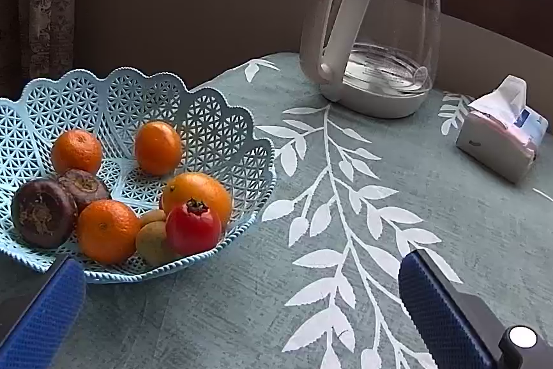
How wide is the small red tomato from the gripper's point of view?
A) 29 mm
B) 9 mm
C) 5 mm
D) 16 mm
A
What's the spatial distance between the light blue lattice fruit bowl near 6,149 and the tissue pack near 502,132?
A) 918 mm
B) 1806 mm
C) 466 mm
C
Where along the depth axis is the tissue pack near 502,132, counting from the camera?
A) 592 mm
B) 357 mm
B
